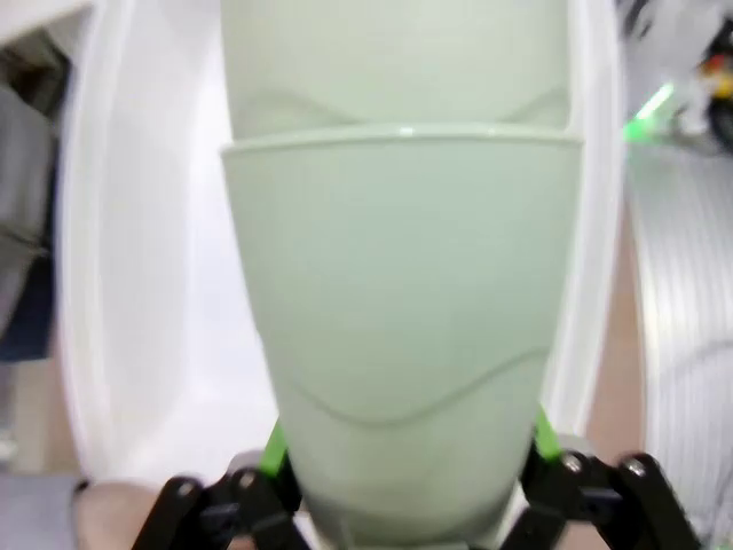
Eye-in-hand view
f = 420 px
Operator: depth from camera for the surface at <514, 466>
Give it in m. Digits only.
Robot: 0.093
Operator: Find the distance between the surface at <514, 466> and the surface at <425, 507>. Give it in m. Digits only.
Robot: 0.025
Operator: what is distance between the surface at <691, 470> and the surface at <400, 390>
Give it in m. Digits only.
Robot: 0.605
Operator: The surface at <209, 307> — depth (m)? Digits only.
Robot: 0.356
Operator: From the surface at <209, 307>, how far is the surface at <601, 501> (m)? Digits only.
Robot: 0.342
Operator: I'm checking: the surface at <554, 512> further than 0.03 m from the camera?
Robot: Yes
